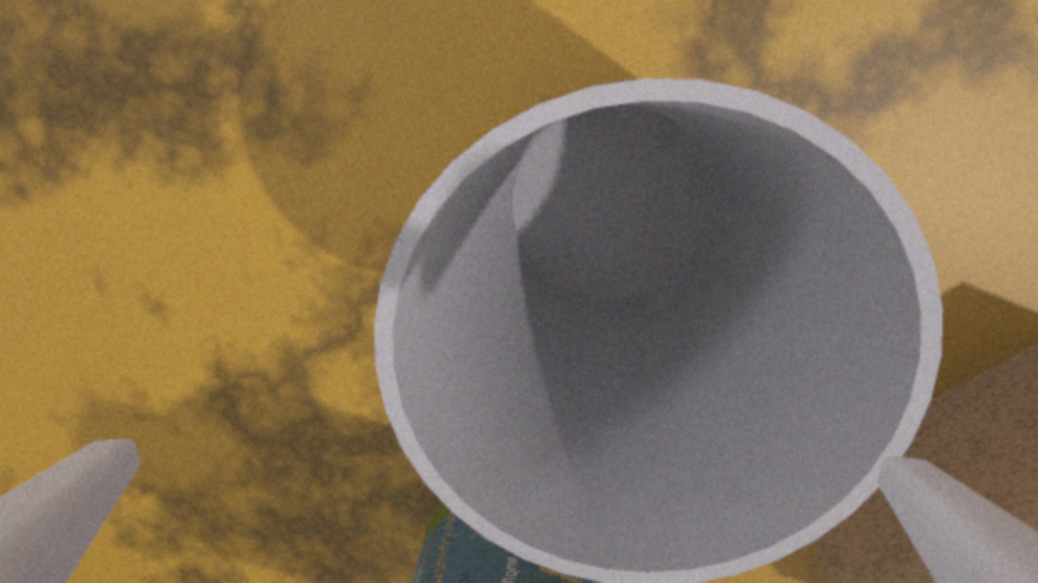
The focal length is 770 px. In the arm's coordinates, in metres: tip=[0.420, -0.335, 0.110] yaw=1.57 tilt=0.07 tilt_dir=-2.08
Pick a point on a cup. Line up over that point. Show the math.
Cup: pixel (657, 332)
Spot straight below the gripper: (536, 223)
Error right in the picture ≈ 0.033 m
Error up in the picture ≈ -0.022 m
Picture right, in the arm's axes = (cos(yaw), sin(yaw)) = (cos(1.57), sin(1.57)) = (0.001, 1.000)
Picture up, in the arm's axes = (-sin(yaw), cos(yaw)) = (-1.000, 0.001)
Move = error right × picture right + error up × picture up = 0.033 × (0.001, 1.000) + (-0.022) × (-1.000, 0.001) = (0.022, 0.033) m
Goal = tip + move = (0.420, -0.335) + (0.022, 0.033) = (0.442, -0.302) m
Length of the move = √(0.022² + 0.033²) = 0.040 m
Already lined up (within 0.02 m)? 0.040 ≥ 0.02, so no
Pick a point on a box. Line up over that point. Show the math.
Box: pixel (965, 445)
Spot straight below the gripper: (536, 223)
Error right in the picture ≈ 0.117 m
Error up in the picture ≈ -0.051 m
Picture right, in the arm's axes = (cos(yaw), sin(yaw)) = (cos(1.57), sin(1.57)) = (0.001, 1.000)
Picture up, in the arm's axes = (-sin(yaw), cos(yaw)) = (-1.000, 0.001)
Move = error right × picture right + error up × picture up = 0.117 × (0.001, 1.000) + (-0.051) × (-1.000, 0.001) = (0.051, 0.117) m
Goal = tip + move = (0.420, -0.335) + (0.051, 0.117) = (0.471, -0.218) m
Length of the move = √(0.051² + 0.117²) = 0.128 m
Already lined up (within 0.02 m)? 0.128 ≥ 0.02, so no
